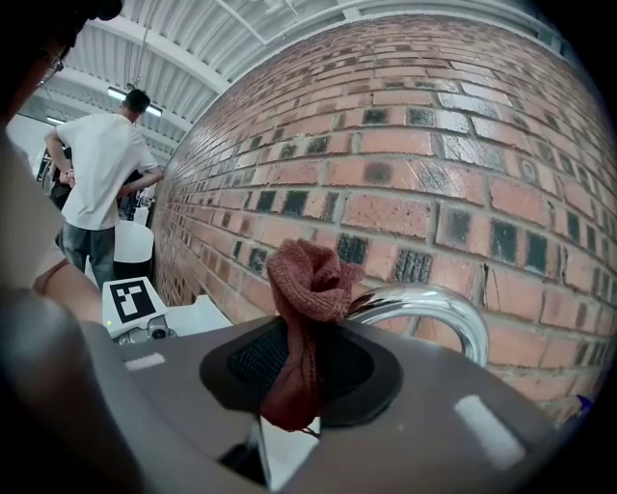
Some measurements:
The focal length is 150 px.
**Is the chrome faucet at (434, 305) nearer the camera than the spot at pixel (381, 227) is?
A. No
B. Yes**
B

